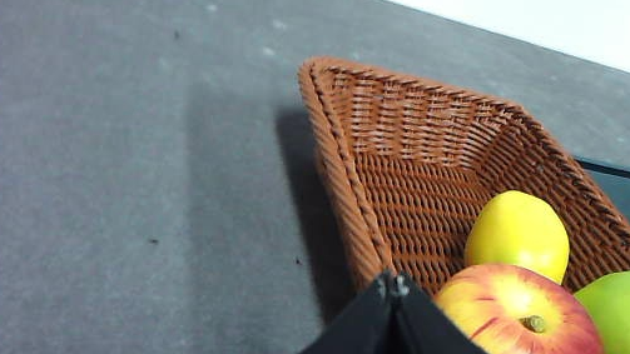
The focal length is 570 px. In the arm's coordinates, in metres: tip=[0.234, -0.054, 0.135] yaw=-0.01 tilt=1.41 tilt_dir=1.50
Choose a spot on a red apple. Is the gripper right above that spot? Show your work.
Red apple: pixel (524, 329)
Where the gripper would land: below the image
Offset right in the image ≈ 0.070 m
Offset up in the image ≈ 0.065 m
Image right, in the arm's axes = (cos(yaw), sin(yaw)) = (cos(-0.01), sin(-0.01)) = (1.000, -0.010)
Image up, in the arm's axes = (-sin(yaw), cos(yaw)) = (0.010, 1.000)
Move = offset right * image right + offset up * image up = 0.070 * (1.000, -0.010) + 0.065 * (0.010, 1.000) = (0.071, 0.064) m
New position = tip + move = (0.234, -0.054) + (0.071, 0.064) = (0.305, 0.010) m
Distance to move = sqrt(0.071^2 + 0.064^2) = 0.096 m
Lined up (within 0.02 m)? 0.096 >= 0.02, so no
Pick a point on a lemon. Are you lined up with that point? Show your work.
Lemon: pixel (517, 235)
Where the gripper would land: below the image
Offset right in the image ≈ 0.092 m
Offset up in the image ≈ 0.149 m
Image right, in the arm's axes = (cos(yaw), sin(yaw)) = (cos(-0.01), sin(-0.01)) = (1.000, -0.010)
Image up, in the arm's axes = (-sin(yaw), cos(yaw)) = (0.010, 1.000)
Move = offset right * image right + offset up * image up = 0.092 * (1.000, -0.010) + 0.149 * (0.010, 1.000) = (0.093, 0.148) m
New position = tip + move = (0.234, -0.054) + (0.093, 0.148) = (0.327, 0.094) m
Distance to move = sqrt(0.093^2 + 0.148^2) = 0.175 m
Lined up (within 0.02 m)? 0.175 >= 0.02, so no
